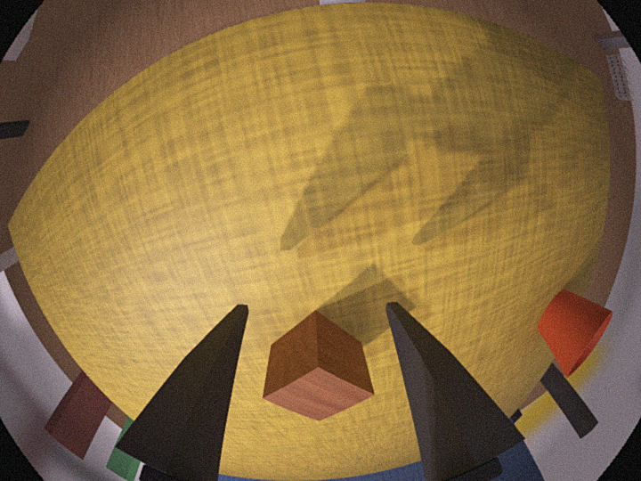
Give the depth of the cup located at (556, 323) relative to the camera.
0.140 m
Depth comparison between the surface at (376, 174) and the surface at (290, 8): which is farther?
the surface at (290, 8)
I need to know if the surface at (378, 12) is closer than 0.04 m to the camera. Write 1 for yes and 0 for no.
0
